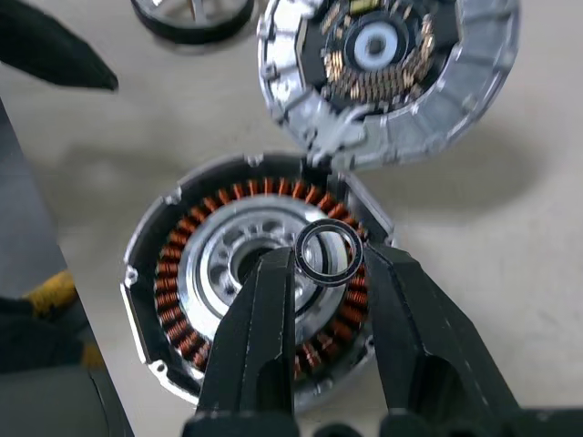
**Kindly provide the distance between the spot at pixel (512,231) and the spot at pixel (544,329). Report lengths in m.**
0.039

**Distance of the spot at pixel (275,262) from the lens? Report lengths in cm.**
8.9

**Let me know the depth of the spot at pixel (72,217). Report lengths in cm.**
17.0

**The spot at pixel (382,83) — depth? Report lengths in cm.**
13.0

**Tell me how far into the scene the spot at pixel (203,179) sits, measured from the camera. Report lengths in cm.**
13.8

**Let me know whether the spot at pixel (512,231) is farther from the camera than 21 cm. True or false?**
False.

